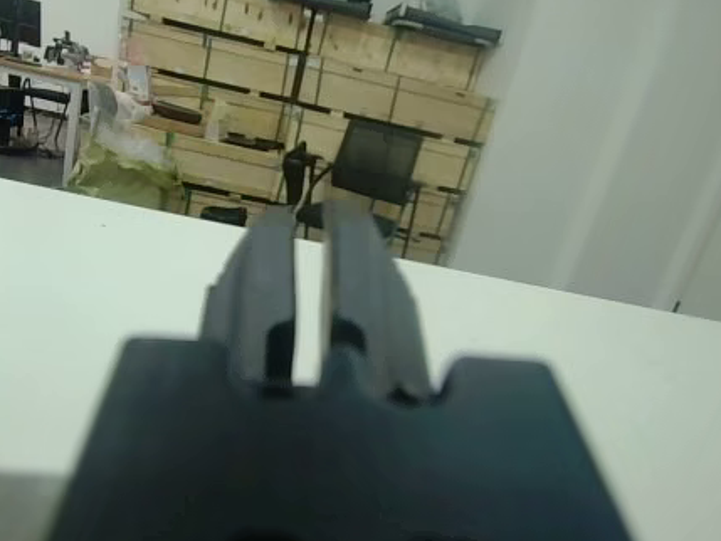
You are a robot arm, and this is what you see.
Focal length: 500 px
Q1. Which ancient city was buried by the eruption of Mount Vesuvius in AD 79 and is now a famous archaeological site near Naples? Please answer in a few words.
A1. The city of Pompeii

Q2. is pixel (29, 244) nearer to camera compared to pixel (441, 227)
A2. Yep.

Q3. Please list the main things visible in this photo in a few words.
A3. Gripper, white surface, chairs, wooden crates, monitor, desk

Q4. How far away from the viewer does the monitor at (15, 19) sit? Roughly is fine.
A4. Somewhere near 3.0 metres.

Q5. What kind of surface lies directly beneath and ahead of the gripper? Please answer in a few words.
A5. A plain white tabletop

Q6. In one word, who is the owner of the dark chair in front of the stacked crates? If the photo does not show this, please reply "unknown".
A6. Unknown

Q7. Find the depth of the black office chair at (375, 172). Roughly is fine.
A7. Depth: 2.5 metres.

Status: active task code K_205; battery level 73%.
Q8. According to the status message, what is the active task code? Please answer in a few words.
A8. K_205

